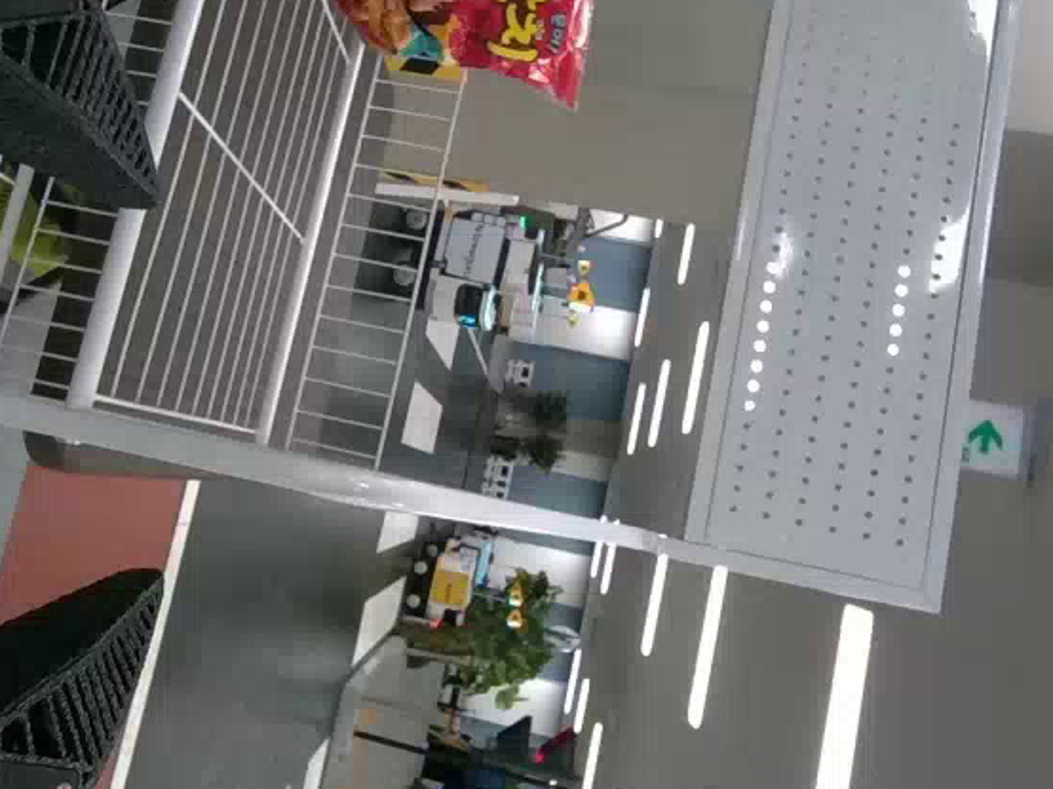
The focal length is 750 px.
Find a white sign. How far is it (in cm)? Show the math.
Position in the image: (1000, 468)
Edges: (991, 474), (1000, 403)
Size in pixels = sqrt((1000 - 991)^2 + (474 - 403)^2) = 72 px
Physical size: about 23.3 cm
Distance from the camera = focal length * physical size / size in pixels = 750 * 23.3 / 72 = 242.7 cm
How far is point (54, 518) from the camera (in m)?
1.928
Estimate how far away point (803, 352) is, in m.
0.582
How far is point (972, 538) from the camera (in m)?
2.481
